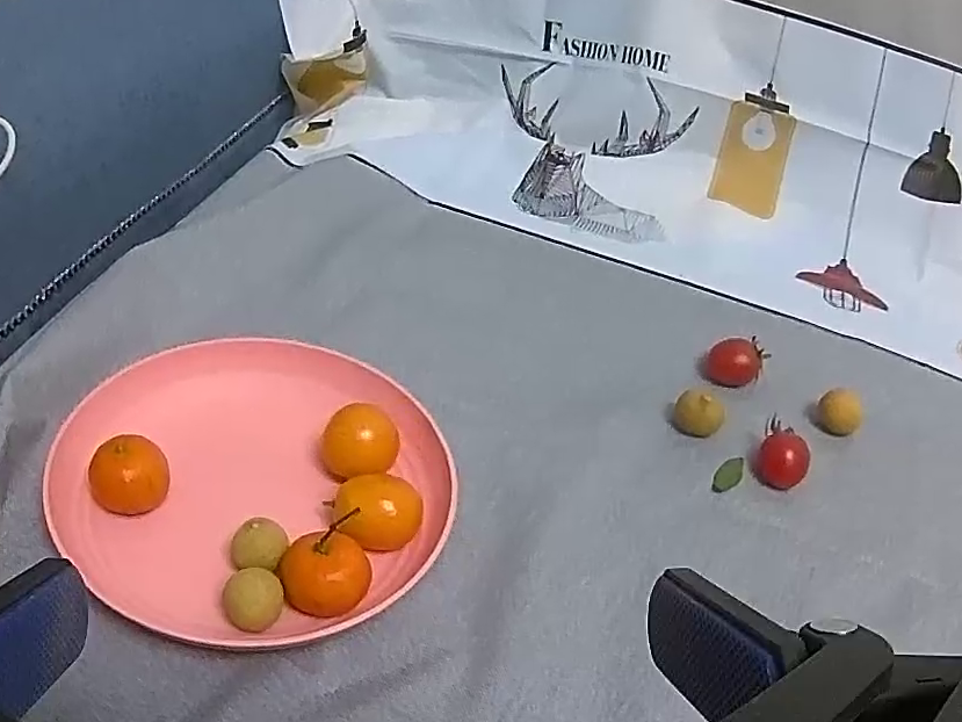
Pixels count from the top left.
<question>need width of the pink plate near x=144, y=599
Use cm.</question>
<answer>roughly 19.8 centimetres</answer>
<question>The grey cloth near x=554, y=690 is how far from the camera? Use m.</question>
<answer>0.354 metres, roughly.</answer>
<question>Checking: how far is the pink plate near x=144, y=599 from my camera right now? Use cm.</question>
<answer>37.3 centimetres from the camera.</answer>
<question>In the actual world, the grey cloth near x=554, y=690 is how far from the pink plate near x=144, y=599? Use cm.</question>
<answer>Straight line: 18.5 centimetres.</answer>
